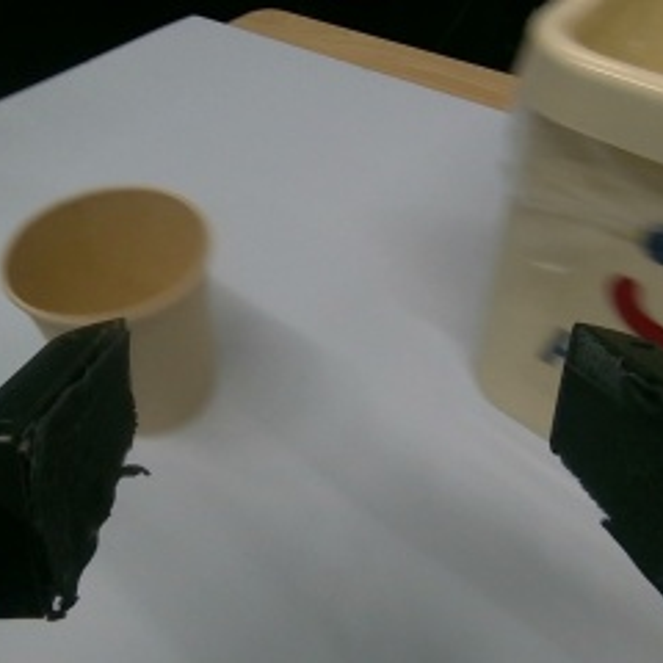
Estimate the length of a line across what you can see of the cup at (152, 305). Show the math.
True span ≈ 8.6 cm
Endpoints: (55, 205), (211, 365)
Apparent span = √((211 − 55)² + (365 − 205)²) = 223 px
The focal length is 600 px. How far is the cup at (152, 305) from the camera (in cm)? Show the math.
Distance from the camera = focal length × true span / apparent span = 600 × 8.6 / 223 = 23.1 cm
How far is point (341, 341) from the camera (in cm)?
28.2
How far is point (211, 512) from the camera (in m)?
0.229
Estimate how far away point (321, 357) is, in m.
0.276
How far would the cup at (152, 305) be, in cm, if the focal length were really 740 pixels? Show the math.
Distance from the camera = focal length × true span / apparent span = 740 × 8.6 / 223 = 28.5 cm
